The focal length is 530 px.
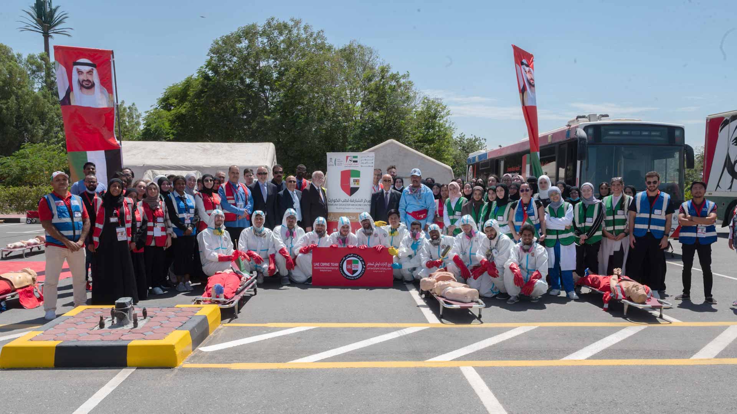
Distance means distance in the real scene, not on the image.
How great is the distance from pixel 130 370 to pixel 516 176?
7917 mm

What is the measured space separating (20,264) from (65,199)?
244 inches

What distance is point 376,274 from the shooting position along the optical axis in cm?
953

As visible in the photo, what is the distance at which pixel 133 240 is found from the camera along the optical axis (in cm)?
806

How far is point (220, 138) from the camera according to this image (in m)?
36.5

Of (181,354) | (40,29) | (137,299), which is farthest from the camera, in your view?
(40,29)

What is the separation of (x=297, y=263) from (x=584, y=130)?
739cm

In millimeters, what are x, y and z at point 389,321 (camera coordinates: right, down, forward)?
(274, 1521, 7109)

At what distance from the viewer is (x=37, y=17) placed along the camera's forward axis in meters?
59.1

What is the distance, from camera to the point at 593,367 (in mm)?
5227

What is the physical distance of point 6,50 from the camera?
44.1 meters

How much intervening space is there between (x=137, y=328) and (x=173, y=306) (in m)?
1.73

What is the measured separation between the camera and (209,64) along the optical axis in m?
36.3

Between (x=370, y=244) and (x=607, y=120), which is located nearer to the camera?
(x=370, y=244)

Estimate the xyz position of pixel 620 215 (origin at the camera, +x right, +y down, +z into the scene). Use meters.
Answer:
(4.21, 0.14, 8.93)

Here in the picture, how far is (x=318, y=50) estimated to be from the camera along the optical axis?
126ft

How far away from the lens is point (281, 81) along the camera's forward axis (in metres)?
35.3

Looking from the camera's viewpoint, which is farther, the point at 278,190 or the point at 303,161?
the point at 303,161

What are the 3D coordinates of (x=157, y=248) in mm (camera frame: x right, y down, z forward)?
(-3486, 693, 8805)

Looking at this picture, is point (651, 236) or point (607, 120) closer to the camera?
point (651, 236)

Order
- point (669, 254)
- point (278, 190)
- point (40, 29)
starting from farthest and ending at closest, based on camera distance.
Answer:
point (40, 29), point (669, 254), point (278, 190)

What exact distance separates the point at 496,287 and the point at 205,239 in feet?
16.2

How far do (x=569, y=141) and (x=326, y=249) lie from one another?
6.70 m
